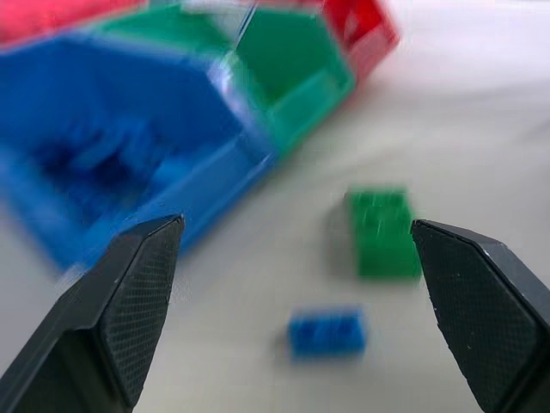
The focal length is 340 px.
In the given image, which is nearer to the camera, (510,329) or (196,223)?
(510,329)

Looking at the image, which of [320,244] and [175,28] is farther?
[175,28]

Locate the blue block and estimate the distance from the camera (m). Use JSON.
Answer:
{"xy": [327, 333], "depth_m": 0.142}

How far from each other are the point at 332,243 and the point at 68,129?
19.9 cm

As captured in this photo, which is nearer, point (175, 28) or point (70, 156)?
point (70, 156)

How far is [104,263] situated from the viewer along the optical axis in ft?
0.22

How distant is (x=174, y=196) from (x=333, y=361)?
0.10m

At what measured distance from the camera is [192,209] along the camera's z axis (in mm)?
169

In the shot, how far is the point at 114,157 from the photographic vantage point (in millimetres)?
236

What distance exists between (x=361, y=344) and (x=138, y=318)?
0.332 ft

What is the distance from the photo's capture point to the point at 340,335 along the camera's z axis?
0.464 ft

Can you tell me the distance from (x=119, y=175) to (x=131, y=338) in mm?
195

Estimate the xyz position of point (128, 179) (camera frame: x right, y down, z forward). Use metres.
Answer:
(-0.101, -0.019, 0.234)

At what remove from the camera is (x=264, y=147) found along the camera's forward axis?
0.20 meters

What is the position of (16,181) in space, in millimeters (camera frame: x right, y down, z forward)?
(-121, -12, 158)

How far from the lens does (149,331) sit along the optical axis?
2.92 inches

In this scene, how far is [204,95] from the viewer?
19.6 centimetres

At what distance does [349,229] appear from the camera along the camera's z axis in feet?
0.67
